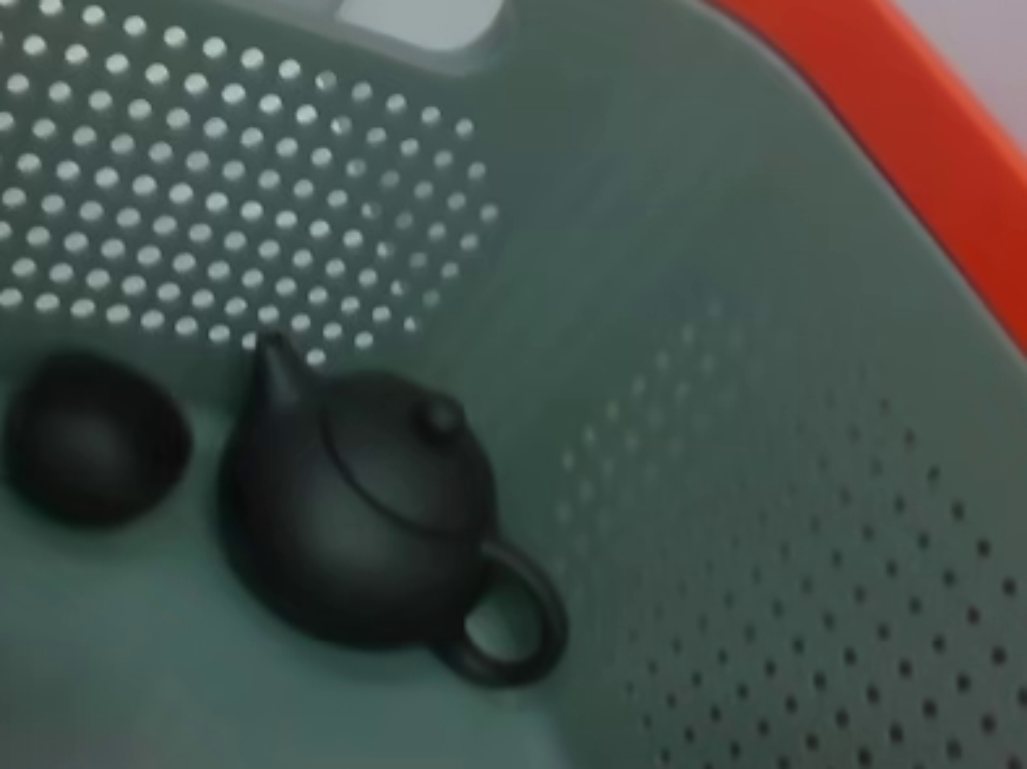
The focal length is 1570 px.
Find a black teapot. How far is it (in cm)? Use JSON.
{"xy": [358, 478], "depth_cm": 39.7}
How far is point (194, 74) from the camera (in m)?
0.356
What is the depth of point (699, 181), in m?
0.393
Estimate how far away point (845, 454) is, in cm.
36.3
